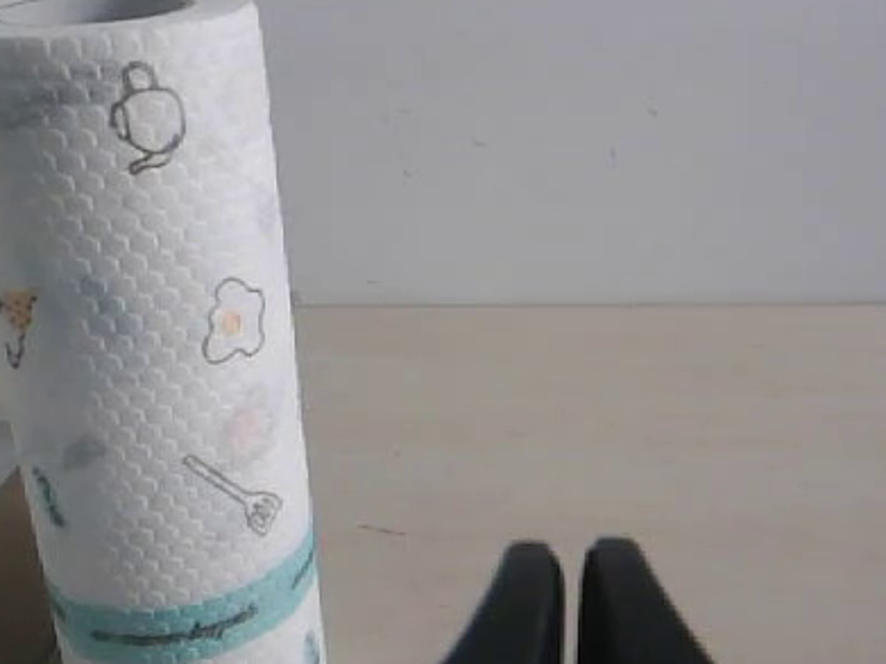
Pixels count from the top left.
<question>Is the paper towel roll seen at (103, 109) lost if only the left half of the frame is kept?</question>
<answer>no</answer>
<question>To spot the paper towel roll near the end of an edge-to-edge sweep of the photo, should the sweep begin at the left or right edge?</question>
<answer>right</answer>
